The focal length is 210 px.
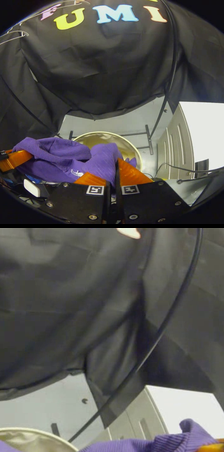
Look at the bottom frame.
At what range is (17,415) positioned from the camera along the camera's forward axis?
0.90m

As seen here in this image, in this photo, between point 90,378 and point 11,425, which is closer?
point 11,425

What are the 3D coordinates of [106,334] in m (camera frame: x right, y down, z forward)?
(-0.034, -0.032, 1.220)

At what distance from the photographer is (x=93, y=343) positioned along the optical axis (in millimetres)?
1208

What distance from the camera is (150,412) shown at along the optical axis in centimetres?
65.6

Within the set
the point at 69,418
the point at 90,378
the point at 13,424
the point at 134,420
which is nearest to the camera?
the point at 134,420

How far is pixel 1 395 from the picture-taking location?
0.95m

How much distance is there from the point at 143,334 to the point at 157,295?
270mm

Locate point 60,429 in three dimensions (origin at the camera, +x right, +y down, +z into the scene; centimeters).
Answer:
(-23.9, 53.4, 97.1)

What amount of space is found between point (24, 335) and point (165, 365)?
80.8 cm

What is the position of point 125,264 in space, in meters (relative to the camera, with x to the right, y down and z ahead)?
(0.121, -0.440, 1.033)

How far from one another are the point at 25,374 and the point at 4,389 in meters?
0.16

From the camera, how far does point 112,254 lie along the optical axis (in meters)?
0.96

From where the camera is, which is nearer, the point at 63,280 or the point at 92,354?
the point at 63,280

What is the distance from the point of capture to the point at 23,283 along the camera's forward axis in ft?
2.52

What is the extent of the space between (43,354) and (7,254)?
0.61 m

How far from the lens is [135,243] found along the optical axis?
1.02m

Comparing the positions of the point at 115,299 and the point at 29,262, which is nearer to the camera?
the point at 29,262

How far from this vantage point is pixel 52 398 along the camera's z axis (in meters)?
1.11

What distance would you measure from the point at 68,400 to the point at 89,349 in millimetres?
363

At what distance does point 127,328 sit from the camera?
4.175 ft

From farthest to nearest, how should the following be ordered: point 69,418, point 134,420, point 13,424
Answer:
point 69,418 > point 13,424 > point 134,420

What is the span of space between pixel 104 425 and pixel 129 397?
24.1 cm
